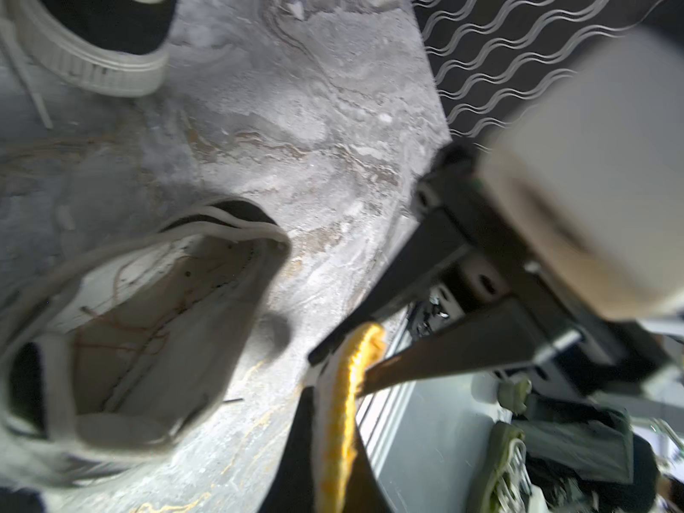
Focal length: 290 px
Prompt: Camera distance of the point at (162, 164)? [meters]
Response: about 0.204 meters

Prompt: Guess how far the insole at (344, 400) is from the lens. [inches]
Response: about 3.4 inches

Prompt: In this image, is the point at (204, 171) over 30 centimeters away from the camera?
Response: no

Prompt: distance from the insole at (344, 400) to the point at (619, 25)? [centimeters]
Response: about 59.1 centimeters

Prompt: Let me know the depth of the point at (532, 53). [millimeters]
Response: about 463 millimeters

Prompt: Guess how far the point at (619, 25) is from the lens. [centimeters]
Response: about 39.6 centimeters

